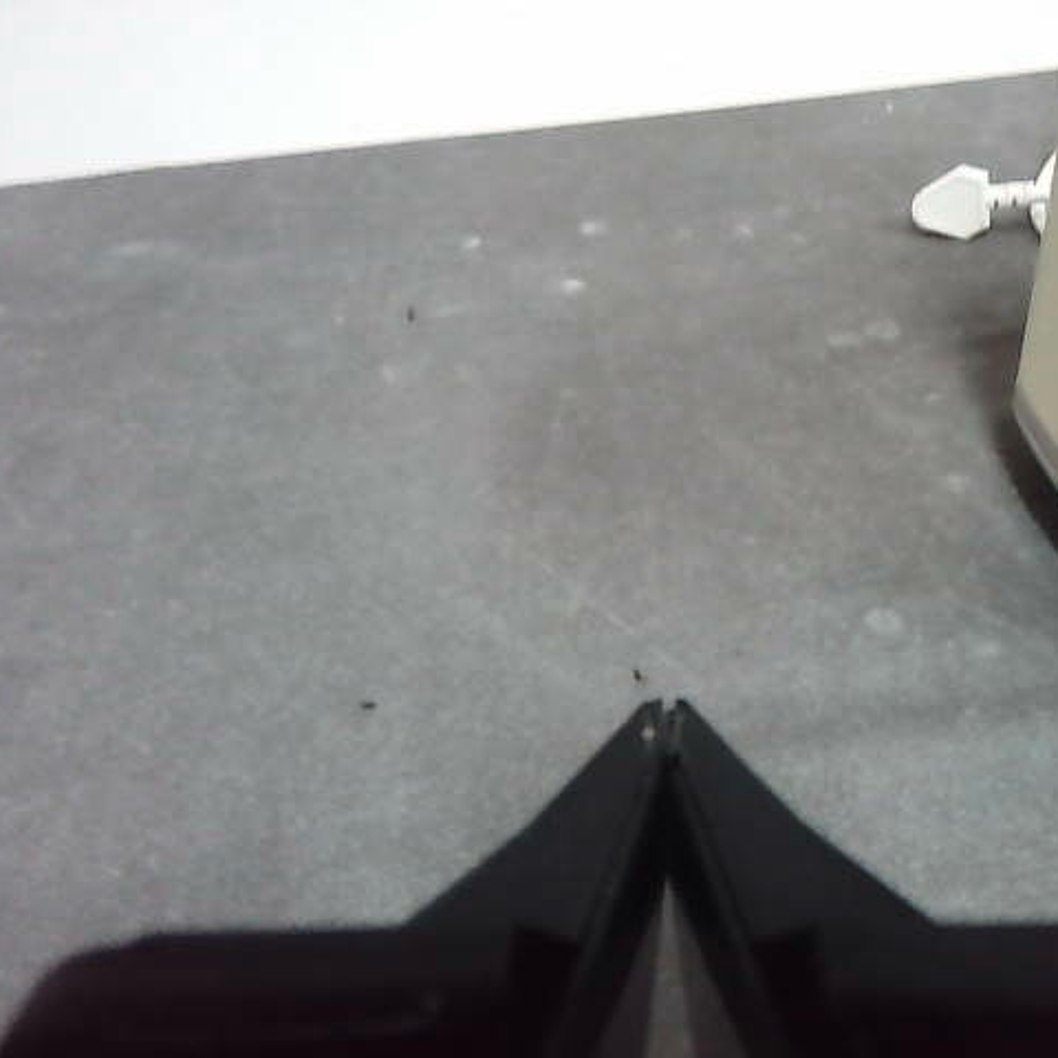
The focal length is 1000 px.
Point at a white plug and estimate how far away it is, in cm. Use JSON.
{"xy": [953, 208], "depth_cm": 48.5}
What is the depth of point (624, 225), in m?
0.526
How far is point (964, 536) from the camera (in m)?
0.312
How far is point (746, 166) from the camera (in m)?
0.586
